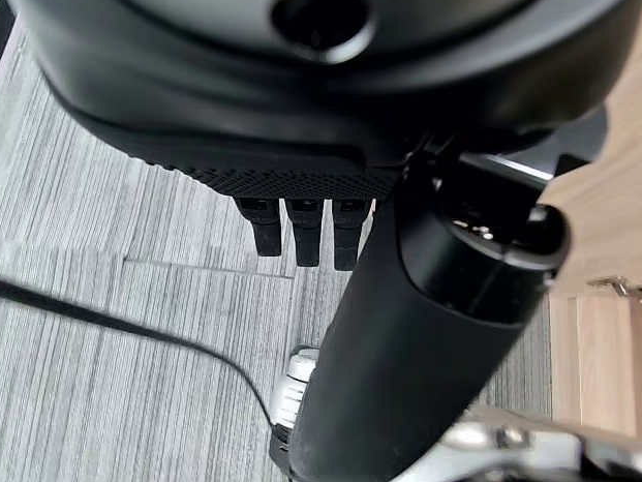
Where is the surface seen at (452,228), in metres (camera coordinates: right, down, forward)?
(0.023, -0.002, 0.054)

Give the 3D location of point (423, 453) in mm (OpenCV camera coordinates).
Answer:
(26, 55, 77)

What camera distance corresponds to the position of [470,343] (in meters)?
0.059

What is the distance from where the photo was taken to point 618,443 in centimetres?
9.6

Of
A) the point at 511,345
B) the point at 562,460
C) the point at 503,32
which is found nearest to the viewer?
the point at 503,32

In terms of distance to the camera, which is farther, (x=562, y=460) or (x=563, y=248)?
(x=562, y=460)

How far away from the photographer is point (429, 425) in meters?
0.071

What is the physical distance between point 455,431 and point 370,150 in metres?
0.100

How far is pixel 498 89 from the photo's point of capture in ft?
0.152

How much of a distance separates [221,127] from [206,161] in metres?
0.012

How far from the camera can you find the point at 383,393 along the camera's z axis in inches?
2.87

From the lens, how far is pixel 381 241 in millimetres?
65

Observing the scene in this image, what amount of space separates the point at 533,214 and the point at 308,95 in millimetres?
48

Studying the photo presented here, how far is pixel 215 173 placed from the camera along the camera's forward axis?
7.0 centimetres

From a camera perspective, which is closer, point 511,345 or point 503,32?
point 503,32

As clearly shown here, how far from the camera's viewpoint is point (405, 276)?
60mm

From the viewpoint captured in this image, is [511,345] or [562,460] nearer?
[511,345]

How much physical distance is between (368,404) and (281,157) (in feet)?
0.203

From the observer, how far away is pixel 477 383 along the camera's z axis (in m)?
0.064

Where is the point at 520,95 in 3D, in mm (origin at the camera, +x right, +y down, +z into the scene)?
(30, -22, 47)

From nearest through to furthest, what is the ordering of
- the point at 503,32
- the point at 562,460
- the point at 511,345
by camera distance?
the point at 503,32 → the point at 511,345 → the point at 562,460
